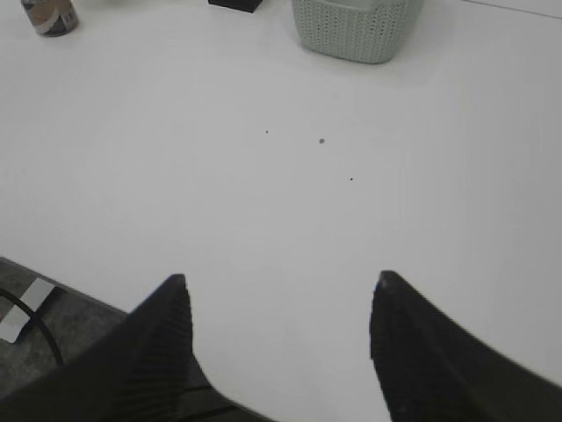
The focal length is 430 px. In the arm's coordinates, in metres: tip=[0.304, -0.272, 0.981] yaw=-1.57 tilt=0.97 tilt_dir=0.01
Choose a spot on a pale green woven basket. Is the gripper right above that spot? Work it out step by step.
Pale green woven basket: pixel (365, 31)
Where the gripper would land: (277, 391)
Error right in the picture ~ 0.103 m
Error up in the picture ~ 0.367 m
Picture right, in the arm's axes = (cos(yaw), sin(yaw)) = (cos(-1.57), sin(-1.57)) = (0.001, -1.000)
Picture up, in the arm's axes = (-sin(yaw), cos(yaw)) = (1.000, 0.001)
Move = error right * picture right + error up * picture up = 0.103 * (0.001, -1.000) + 0.367 * (1.000, 0.001) = (0.367, -0.103) m
Goal = tip + move = (0.304, -0.272) + (0.367, -0.103) = (0.671, -0.375) m
Distance to move = sqrt(0.367**2 + (-0.103)**2) = 0.381 m
Lined up (within 0.02 m)? 0.381 >= 0.02, so no
